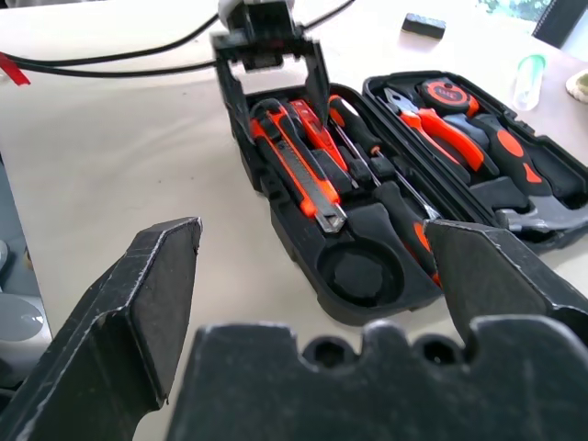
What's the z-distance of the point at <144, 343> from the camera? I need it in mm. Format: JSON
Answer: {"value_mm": 62}
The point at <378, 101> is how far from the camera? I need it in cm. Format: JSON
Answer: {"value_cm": 36.0}
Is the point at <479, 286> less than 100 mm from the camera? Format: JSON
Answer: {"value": true}
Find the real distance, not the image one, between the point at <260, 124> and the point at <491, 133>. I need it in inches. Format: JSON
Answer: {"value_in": 8.8}
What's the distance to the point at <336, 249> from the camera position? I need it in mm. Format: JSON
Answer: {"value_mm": 248}
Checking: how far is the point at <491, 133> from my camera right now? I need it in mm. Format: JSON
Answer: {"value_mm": 348}
